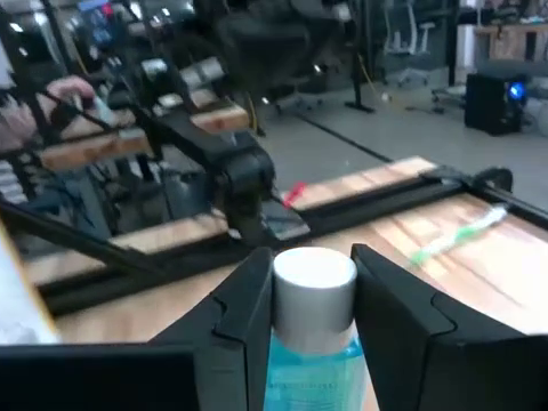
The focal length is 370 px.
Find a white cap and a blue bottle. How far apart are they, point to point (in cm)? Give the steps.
White cap: at (315, 272), depth ≈ 9.6 cm
Blue bottle: at (315, 371), depth ≈ 9.6 cm
Difference in the image plane ≈ 2.6 cm
Depth difference = 9.6 - 9.6 = 0.0 cm
Straight-line distance = sqrt(difference in the image plane^2 + depth difference^2) = sqrt(2.6^2 + 0.0^2) = 2.6 cm
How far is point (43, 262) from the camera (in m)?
0.604
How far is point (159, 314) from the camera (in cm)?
45.2
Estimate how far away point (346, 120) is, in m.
4.061
